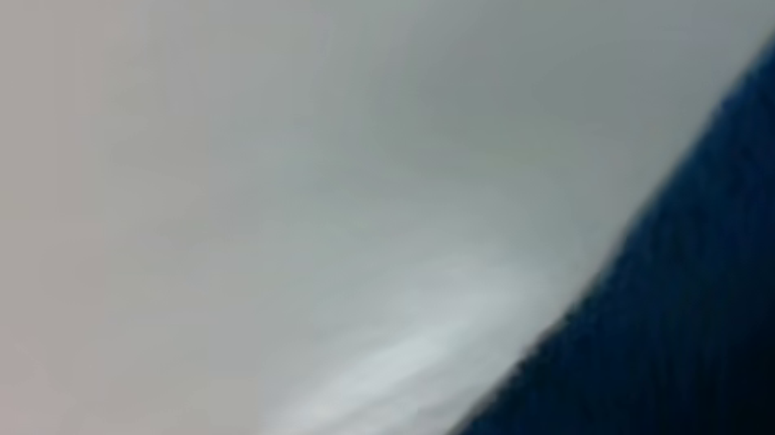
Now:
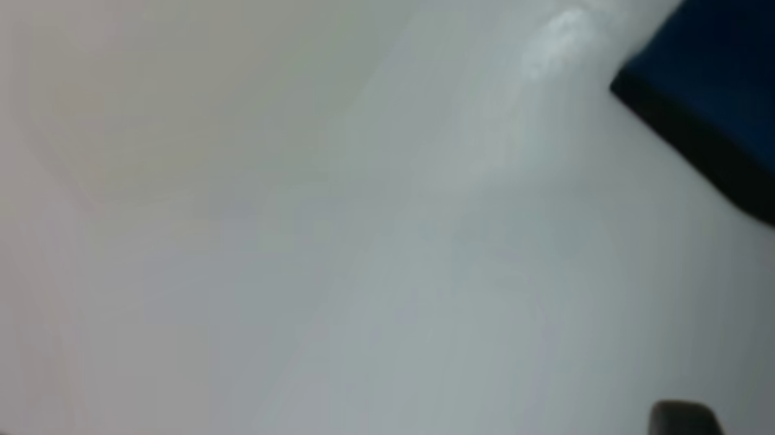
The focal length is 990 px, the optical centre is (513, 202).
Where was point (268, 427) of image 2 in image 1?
out of view
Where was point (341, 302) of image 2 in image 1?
out of view
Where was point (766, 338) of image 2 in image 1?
out of view
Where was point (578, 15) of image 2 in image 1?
out of view
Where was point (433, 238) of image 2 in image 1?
out of view
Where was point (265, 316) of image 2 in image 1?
out of view
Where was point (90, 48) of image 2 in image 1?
out of view
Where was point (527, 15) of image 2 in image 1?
out of view
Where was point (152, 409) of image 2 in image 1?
out of view
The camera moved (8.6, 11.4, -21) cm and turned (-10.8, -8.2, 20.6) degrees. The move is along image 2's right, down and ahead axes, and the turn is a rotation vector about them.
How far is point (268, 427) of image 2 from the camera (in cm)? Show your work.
In image 1: out of view, so can't triangulate
Depth ≈ 38.8 cm
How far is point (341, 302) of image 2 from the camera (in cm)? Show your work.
In image 1: out of view, so can't triangulate
Depth ≈ 37.4 cm
